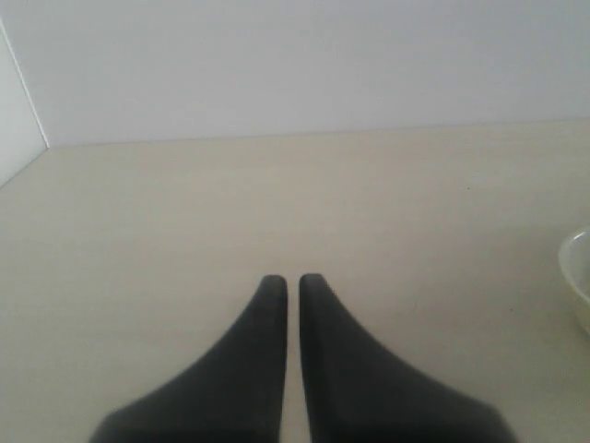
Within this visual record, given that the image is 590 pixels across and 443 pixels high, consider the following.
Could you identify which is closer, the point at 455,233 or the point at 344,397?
the point at 344,397

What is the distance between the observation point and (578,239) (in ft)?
1.161

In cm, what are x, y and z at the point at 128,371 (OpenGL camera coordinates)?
(-11.9, -12.3, -33.2)

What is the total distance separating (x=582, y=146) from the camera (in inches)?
23.18

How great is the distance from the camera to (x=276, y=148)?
25.71 inches

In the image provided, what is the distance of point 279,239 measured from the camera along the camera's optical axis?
1.508 feet

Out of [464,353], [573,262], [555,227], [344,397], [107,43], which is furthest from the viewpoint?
[107,43]

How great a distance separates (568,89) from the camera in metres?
0.629

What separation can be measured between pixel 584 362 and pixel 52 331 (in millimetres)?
398

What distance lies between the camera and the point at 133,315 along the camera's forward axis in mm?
381

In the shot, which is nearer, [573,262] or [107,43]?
[573,262]

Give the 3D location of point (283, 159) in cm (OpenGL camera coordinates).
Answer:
(-1.3, 5.7, -62.2)

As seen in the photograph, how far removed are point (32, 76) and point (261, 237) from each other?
1.426 feet

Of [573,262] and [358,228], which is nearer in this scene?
[573,262]

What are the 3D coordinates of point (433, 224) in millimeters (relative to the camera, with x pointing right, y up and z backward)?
(143, -24, -462)

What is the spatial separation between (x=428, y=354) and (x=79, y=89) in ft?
1.912

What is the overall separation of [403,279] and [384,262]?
0.088ft

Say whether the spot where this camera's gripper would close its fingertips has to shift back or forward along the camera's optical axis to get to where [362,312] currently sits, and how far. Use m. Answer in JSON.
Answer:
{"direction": "forward", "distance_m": 0.245}

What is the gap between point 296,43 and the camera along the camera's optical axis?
0.605 metres

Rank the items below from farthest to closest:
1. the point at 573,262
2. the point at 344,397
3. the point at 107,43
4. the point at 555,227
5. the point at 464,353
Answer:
the point at 107,43
the point at 555,227
the point at 573,262
the point at 464,353
the point at 344,397

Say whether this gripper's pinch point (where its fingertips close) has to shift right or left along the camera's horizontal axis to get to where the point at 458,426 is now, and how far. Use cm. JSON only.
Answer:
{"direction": "right", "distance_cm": 1.7}

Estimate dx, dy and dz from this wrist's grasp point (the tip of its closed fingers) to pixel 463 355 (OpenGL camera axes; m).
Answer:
(0.118, -0.077, -0.203)

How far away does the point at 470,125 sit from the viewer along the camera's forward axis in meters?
0.667

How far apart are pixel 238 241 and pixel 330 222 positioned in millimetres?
99

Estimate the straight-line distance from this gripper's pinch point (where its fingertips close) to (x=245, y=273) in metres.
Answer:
0.303

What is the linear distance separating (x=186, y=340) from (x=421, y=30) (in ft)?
1.554

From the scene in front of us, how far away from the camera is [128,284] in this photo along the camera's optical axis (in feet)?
1.361
